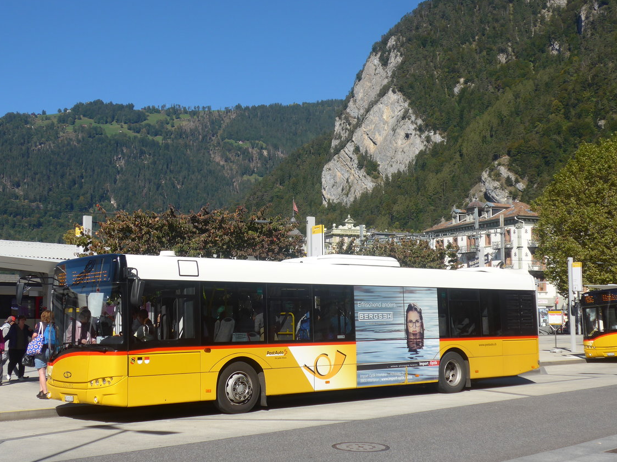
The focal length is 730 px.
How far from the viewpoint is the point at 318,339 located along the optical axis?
14149 mm

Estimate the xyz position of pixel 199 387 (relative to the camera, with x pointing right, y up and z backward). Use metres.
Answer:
(-1.83, -2.62, -12.31)

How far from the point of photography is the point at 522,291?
1816 centimetres

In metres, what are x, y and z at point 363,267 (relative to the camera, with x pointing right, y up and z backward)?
(1.15, -0.76, -15.36)

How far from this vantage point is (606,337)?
89.5ft

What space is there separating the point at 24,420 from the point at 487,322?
1033 centimetres

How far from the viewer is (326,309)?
1445 centimetres

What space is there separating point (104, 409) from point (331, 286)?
4857 mm

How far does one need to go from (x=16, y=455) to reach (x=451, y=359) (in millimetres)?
10277

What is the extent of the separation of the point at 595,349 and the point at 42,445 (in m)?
23.0

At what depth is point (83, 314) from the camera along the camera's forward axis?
12.0 metres

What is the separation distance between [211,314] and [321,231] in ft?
38.9

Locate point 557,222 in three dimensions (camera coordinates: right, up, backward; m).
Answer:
(16.45, 0.56, -48.58)

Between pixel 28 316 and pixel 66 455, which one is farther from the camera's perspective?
pixel 28 316

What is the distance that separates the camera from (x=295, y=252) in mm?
36249

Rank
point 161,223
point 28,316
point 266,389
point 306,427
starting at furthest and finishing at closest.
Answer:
point 28,316, point 161,223, point 266,389, point 306,427

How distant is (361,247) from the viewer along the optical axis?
2227 inches

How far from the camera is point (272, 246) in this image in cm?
3419

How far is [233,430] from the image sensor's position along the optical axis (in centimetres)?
1078

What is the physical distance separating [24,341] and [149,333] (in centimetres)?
672

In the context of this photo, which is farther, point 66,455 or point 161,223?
point 161,223

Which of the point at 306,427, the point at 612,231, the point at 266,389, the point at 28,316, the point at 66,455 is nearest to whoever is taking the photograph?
the point at 66,455

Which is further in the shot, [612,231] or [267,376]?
[612,231]
